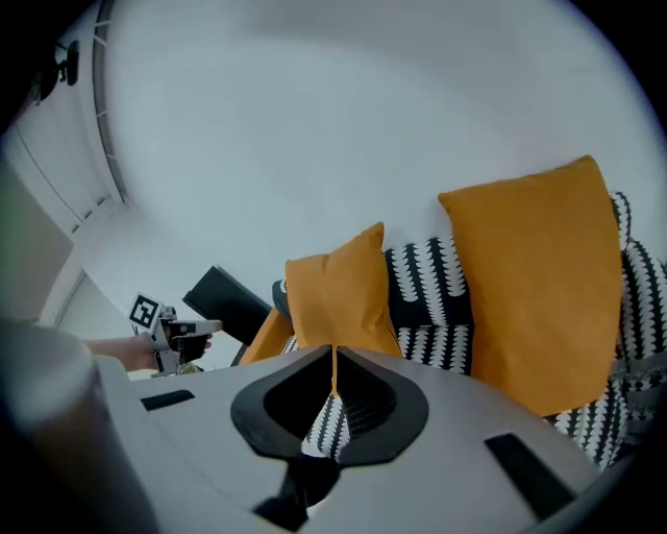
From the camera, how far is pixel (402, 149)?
26.8 cm

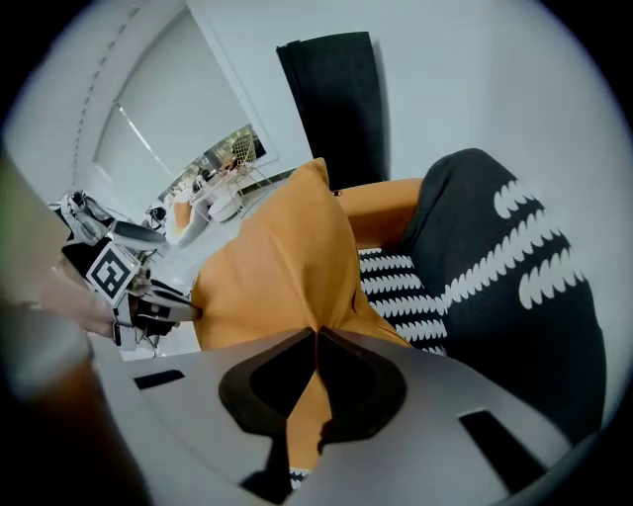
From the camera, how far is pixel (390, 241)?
42.7 cm

